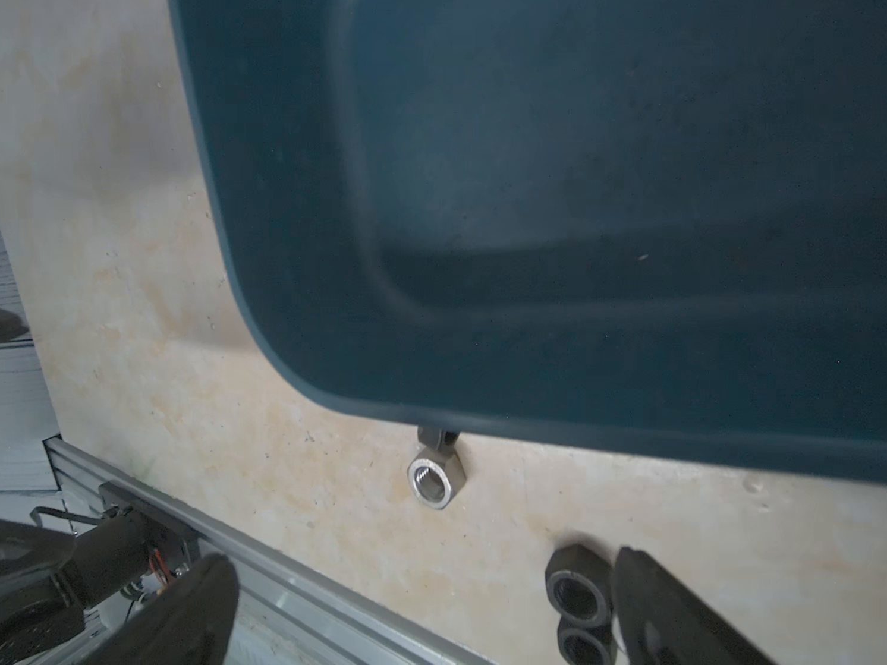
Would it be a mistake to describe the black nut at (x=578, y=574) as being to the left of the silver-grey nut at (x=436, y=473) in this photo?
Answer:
yes
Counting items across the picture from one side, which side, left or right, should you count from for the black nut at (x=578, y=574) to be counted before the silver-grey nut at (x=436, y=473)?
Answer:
right
